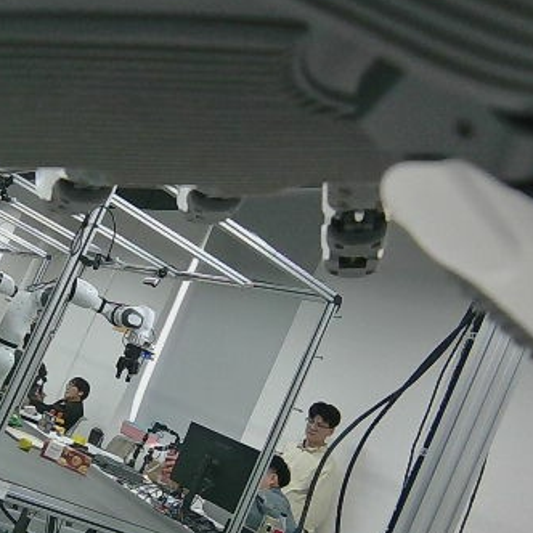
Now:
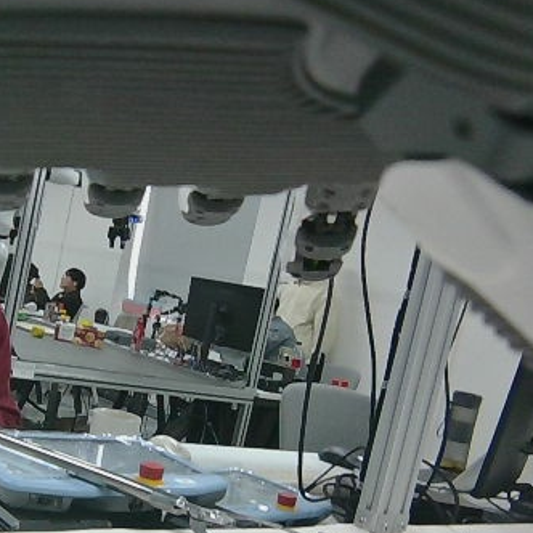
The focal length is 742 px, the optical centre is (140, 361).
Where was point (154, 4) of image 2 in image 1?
on the gripper
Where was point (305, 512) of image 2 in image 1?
out of view
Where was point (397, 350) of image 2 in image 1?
out of view
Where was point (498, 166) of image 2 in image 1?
on the gripper
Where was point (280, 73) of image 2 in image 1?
on the gripper
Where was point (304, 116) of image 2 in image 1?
on the gripper
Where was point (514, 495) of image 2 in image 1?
out of view
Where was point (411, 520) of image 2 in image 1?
out of view
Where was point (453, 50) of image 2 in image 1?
on the gripper
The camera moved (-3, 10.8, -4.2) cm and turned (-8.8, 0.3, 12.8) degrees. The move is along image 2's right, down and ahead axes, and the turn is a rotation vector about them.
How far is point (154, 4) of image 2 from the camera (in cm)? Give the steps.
In image 1: it moves with the camera, so can't triangulate
Depth ≈ 7.9 cm
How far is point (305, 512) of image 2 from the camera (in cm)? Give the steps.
In image 1: out of view, so can't triangulate
Depth ≈ 109.2 cm
